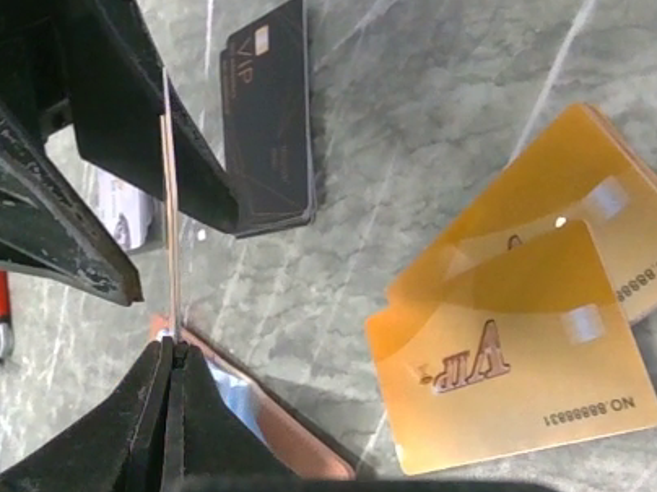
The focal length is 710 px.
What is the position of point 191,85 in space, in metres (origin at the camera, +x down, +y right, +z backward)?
(-0.082, -0.071, -0.357)

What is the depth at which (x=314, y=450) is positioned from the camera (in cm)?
26.2

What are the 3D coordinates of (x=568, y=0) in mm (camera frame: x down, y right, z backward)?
(-66, 63, -206)

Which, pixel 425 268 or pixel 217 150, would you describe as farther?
pixel 217 150

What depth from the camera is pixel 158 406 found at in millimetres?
101

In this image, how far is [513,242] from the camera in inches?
8.31

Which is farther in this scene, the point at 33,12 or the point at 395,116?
the point at 395,116

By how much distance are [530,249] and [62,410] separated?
38.7 centimetres

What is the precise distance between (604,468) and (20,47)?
206mm

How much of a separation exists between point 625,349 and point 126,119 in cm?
15.5

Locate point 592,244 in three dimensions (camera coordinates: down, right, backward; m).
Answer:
(0.000, 0.066, -0.194)

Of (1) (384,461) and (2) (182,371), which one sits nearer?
(2) (182,371)

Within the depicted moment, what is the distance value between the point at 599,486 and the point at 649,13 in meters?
0.119

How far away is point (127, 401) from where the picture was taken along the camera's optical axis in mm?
101

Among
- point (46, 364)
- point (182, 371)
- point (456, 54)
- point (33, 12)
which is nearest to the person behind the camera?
point (182, 371)

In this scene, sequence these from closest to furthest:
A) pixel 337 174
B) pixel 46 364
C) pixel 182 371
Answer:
pixel 182 371 < pixel 337 174 < pixel 46 364

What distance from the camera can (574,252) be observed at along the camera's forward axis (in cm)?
19.7

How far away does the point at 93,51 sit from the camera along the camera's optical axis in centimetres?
21.2

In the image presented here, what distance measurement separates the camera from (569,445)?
20.0 cm

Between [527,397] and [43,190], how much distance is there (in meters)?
0.143

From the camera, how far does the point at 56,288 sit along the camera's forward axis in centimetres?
49.9

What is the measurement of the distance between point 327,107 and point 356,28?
3.1cm

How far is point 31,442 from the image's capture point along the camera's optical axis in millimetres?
536
